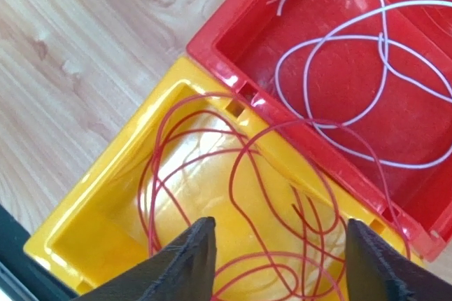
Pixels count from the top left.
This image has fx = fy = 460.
Which side of the yellow bin located at x=81, y=234 are the gripper jaws on in the image, right or left?
A) left B) right
-> B) right
Would the fingertips overshoot the level of the yellow bin located at x=81, y=234 were the gripper moved 77 mm forward along its axis?
A) Yes B) No
-> A) Yes
